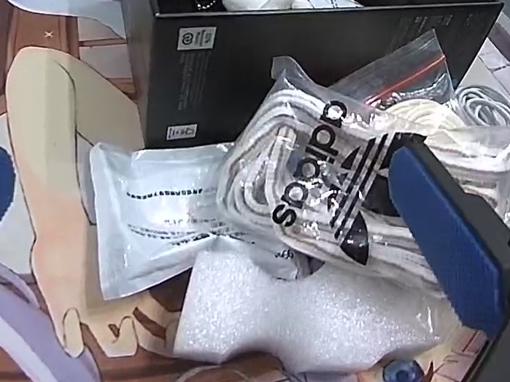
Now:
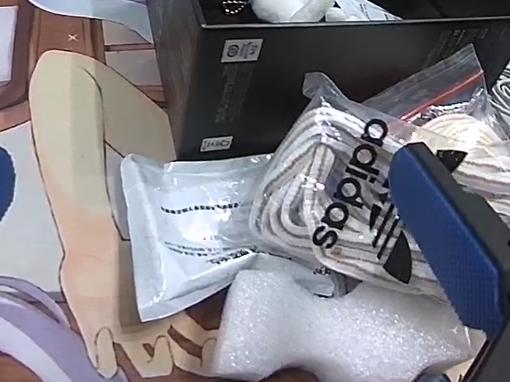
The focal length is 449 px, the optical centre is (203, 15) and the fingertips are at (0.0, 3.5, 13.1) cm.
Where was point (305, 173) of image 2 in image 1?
[267, 154]
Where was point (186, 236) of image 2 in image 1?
[150, 220]
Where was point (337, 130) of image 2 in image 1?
[298, 111]
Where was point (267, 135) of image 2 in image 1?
[233, 122]
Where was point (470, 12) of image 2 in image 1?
out of view
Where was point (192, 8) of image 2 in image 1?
out of view
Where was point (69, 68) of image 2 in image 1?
[45, 63]
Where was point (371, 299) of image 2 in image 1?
[332, 281]
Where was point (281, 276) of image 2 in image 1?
[241, 258]
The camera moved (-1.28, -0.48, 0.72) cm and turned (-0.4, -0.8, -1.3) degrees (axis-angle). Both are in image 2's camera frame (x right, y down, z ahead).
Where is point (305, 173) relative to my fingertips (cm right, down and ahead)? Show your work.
In image 1: (267, 154)
Lens distortion: too large to triangulate
Depth by eye ≈ 14.1 cm
Right of the camera ≈ 3.4 cm
Down from the camera ≈ 5.3 cm
Offset = (right, down, depth) - fingertips = (3.4, 5.3, 14.1) - (0.0, 3.5, 13.1) = (3.4, 1.8, 1.0) cm
Would closing now pinch that exact spot? no
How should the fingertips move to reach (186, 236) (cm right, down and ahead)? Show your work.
In image 1: (150, 220)
Lens distortion: too large to triangulate
Depth by eye ≈ 14.5 cm
Right of the camera ≈ -0.6 cm
Down from the camera ≈ 7.8 cm
Offset = (right, down, depth) - fingertips = (-0.6, 7.8, 14.5) - (0.0, 3.5, 13.1) = (-0.6, 4.3, 1.4) cm
Would closing now pinch that exact spot? no
